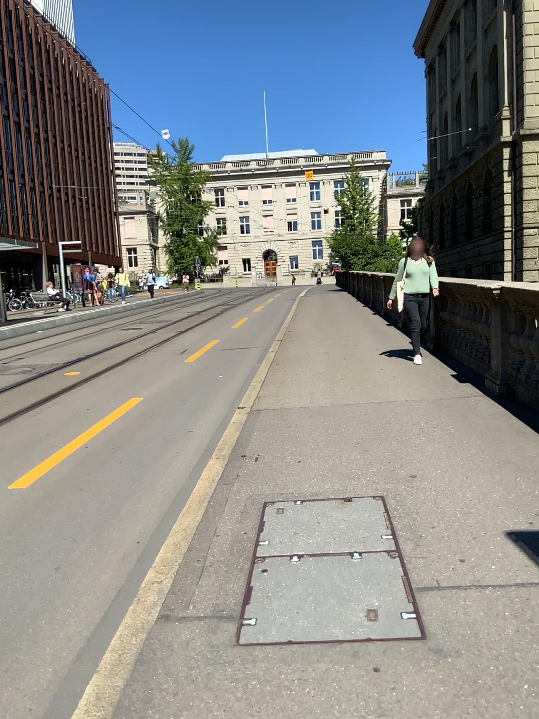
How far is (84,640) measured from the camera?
2.51 metres

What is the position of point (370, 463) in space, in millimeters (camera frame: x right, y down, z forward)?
(698, 740, 4172)

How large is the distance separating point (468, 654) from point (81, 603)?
69.0 inches

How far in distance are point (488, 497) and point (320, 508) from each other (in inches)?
38.2

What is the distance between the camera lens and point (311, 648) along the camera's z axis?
7.23 feet

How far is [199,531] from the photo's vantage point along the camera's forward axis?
3398 millimetres

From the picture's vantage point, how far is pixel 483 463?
13.3ft

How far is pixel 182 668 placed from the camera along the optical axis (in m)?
2.15

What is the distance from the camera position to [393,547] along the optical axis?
2.91 meters

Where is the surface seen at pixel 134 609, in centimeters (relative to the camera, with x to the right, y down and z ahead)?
(-59, 109, 259)

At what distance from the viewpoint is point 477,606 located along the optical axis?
7.77 feet

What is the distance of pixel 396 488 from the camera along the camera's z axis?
12.0 feet

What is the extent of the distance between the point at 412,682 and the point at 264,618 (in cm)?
66

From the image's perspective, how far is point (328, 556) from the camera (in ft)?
9.49

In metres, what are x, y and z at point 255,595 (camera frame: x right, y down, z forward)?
(-0.07, 1.04, 2.60)
